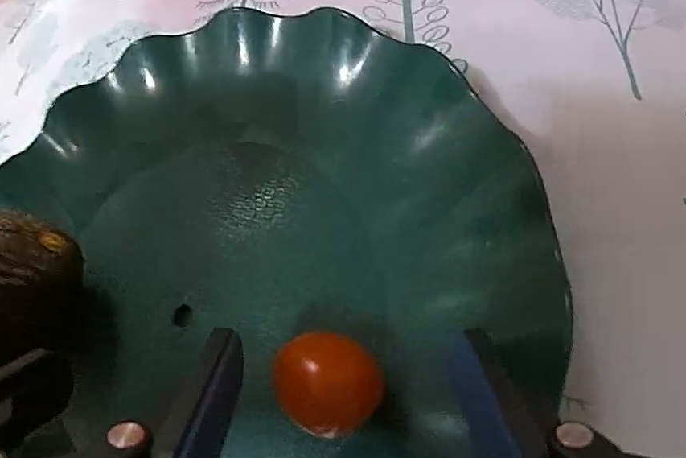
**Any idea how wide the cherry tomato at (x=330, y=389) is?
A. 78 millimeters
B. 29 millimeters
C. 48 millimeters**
B.

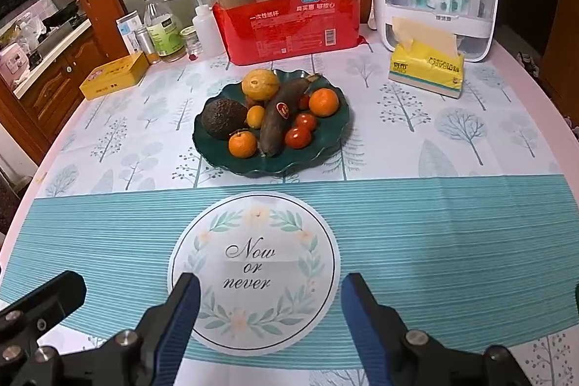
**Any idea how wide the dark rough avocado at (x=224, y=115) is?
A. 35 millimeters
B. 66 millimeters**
B.

